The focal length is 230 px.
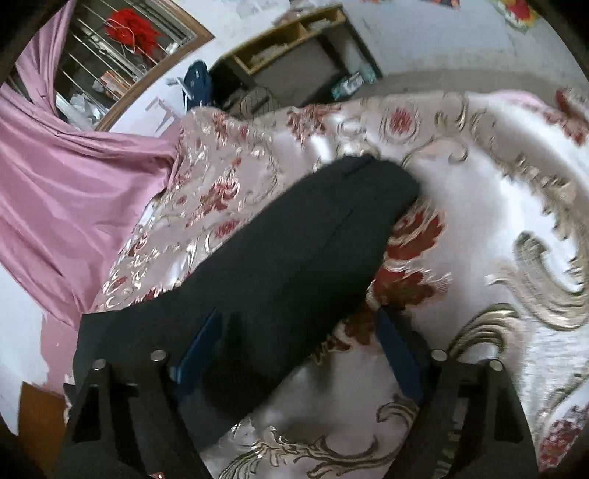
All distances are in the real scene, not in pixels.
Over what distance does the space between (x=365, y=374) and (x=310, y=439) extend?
5.8 centimetres

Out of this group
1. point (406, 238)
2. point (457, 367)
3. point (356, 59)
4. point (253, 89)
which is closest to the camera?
point (457, 367)

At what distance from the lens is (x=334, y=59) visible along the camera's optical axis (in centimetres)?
129.2

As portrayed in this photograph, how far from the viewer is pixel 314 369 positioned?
0.440ft

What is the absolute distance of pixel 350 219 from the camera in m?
0.147

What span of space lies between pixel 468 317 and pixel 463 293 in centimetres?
1.4

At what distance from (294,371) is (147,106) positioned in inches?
50.37

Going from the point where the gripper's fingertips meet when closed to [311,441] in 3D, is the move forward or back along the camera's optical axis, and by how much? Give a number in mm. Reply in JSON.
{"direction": "back", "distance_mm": 25}

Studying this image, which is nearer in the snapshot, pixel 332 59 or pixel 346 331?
pixel 346 331

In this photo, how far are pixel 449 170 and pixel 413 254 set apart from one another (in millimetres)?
83

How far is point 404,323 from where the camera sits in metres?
0.093

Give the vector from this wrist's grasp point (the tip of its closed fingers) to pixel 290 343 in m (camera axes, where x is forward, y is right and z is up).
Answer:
(0.004, -0.005, -0.023)

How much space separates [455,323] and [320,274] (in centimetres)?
8.5

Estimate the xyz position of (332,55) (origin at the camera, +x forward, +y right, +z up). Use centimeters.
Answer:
(126.8, 28.4, 149.5)

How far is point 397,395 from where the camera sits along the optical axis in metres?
0.094

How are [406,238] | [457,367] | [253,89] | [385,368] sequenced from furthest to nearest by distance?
1. [253,89]
2. [406,238]
3. [385,368]
4. [457,367]

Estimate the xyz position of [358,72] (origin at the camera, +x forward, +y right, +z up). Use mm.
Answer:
(1278, 467, 1312)

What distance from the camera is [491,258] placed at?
3.64 inches

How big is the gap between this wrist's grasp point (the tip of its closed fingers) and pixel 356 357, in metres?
0.046

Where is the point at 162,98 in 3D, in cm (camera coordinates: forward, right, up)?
(82.7, -68.9, 77.3)

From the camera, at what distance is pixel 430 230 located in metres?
0.126

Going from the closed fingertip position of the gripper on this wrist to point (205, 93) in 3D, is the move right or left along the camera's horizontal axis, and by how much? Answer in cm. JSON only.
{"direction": "left", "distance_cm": 39.1}

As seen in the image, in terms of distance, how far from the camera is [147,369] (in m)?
0.062

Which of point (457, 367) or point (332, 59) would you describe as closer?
point (457, 367)

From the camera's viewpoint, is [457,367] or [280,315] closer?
[457,367]

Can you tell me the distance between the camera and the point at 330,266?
14.0 centimetres

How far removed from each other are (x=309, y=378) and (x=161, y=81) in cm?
133.0
